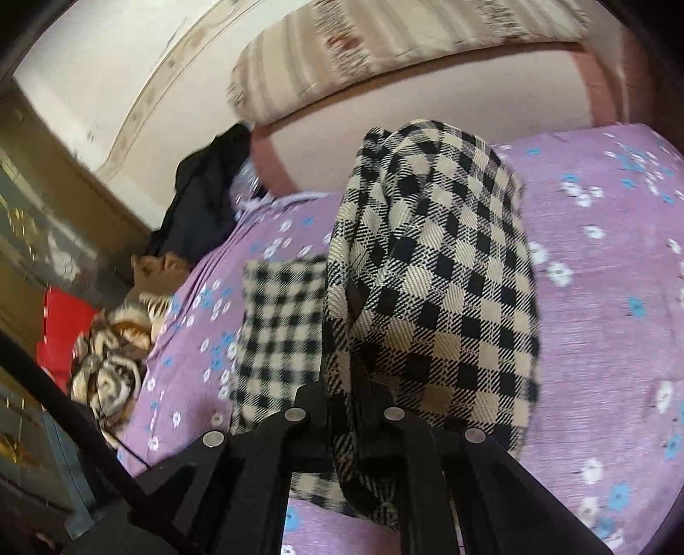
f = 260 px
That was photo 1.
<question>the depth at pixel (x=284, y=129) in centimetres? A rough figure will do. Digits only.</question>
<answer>42</answer>
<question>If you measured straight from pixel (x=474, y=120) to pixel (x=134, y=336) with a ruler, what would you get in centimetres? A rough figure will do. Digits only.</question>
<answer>80</answer>
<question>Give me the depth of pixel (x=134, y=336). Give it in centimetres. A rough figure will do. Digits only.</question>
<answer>47</answer>
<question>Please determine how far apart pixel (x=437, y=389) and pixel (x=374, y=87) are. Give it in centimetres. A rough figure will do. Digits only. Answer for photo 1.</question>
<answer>43</answer>
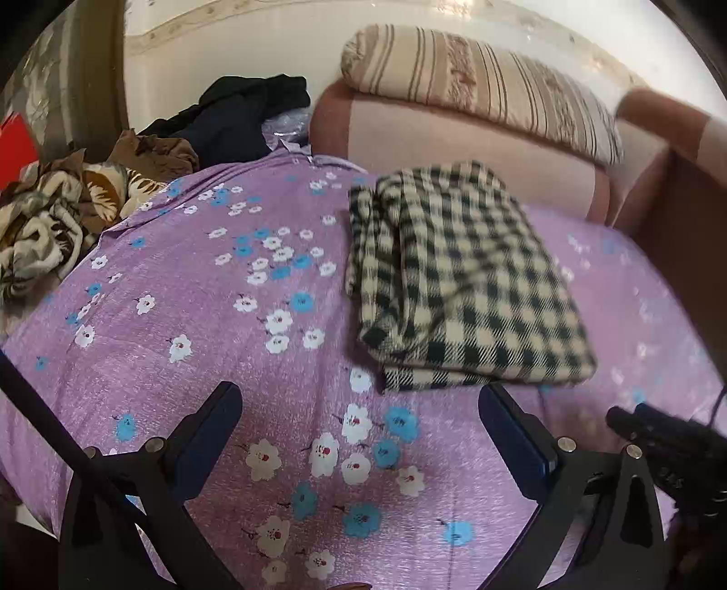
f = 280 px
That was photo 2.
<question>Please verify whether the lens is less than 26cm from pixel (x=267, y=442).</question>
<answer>Yes</answer>
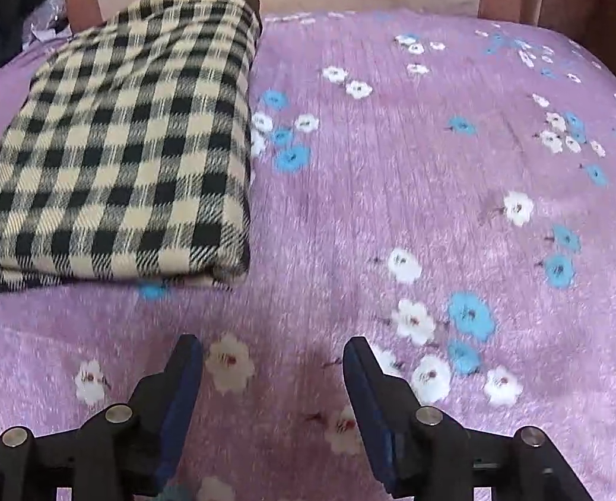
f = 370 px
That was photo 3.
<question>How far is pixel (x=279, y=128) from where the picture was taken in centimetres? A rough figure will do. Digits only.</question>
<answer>27</answer>
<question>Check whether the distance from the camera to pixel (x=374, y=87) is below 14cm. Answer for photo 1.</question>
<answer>No</answer>
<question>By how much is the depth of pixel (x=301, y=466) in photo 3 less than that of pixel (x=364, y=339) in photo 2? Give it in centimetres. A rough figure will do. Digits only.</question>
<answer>4</answer>
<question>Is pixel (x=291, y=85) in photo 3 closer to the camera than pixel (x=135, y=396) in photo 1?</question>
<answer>Yes</answer>
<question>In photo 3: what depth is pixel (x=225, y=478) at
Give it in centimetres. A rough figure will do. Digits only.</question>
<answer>12</answer>
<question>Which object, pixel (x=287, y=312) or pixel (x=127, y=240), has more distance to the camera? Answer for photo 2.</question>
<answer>pixel (x=127, y=240)</answer>
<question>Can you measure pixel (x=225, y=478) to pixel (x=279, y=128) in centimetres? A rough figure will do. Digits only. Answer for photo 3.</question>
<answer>23</answer>
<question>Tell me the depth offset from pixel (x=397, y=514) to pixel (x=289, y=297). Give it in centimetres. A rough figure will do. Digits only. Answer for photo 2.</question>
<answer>13</answer>
